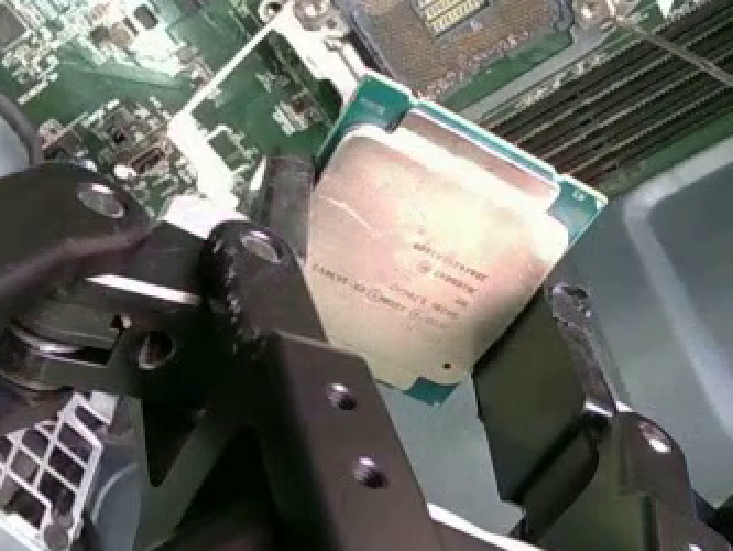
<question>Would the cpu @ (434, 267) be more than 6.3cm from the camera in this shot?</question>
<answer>Yes.</answer>
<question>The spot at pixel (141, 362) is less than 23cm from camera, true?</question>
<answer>Yes.</answer>
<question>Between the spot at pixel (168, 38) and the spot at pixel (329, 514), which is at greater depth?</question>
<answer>The spot at pixel (168, 38).</answer>
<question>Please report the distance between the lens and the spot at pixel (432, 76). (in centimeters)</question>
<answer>28.2cm.</answer>
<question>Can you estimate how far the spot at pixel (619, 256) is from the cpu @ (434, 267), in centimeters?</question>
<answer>15.5cm.</answer>
